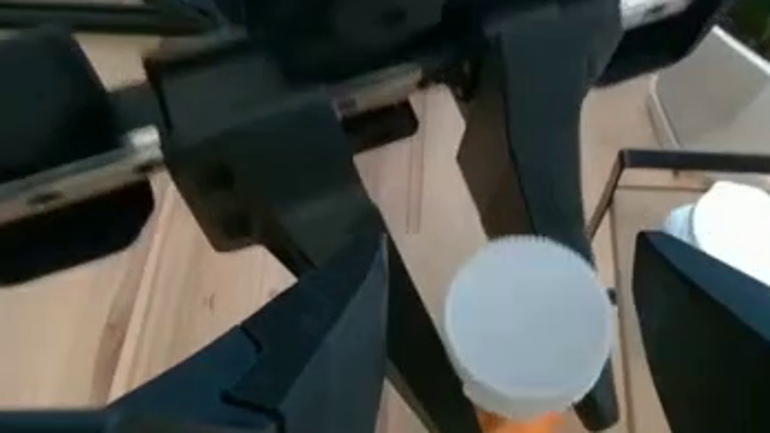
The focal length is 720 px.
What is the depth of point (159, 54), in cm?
12.8
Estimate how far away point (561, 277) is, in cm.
10.9
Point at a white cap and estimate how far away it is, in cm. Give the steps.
Location: (526, 317)
Edge pixels: (496, 242), (562, 408)
Apparent size = sqrt((562 - 496)^2 + (408 - 242)^2) = 179 px
Real size: about 2.6 cm
Distance from the camera = focal length * real size / apparent size = 720 * 2.6 / 179 = 10.5 cm
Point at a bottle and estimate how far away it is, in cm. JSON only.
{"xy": [738, 226], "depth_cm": 26.5}
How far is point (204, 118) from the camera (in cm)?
12.5
